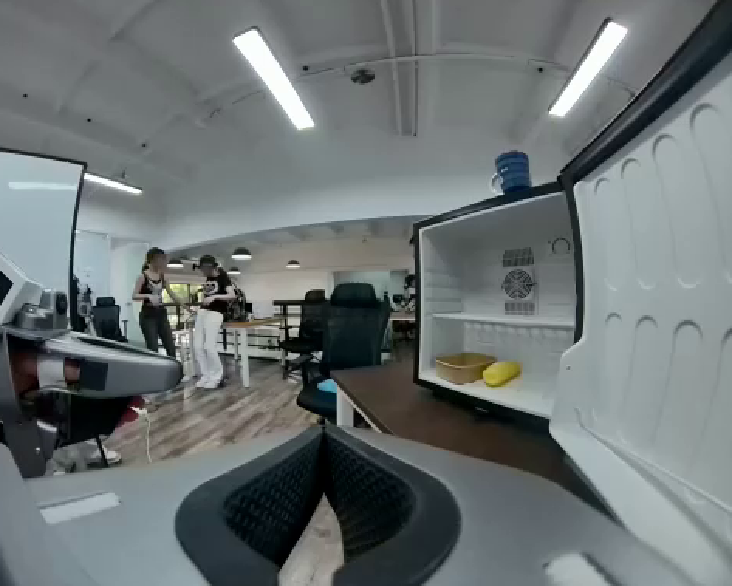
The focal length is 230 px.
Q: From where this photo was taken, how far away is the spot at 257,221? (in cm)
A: About 327.0cm from the camera.
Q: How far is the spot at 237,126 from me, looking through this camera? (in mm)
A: 2599mm or so.
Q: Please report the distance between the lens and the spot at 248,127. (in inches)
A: Its depth is about 105.6in.
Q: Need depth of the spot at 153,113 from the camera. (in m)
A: The depth is 1.866m.
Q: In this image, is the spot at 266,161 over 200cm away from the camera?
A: Yes.
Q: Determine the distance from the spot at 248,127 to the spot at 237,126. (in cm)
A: About 15.7cm apart.
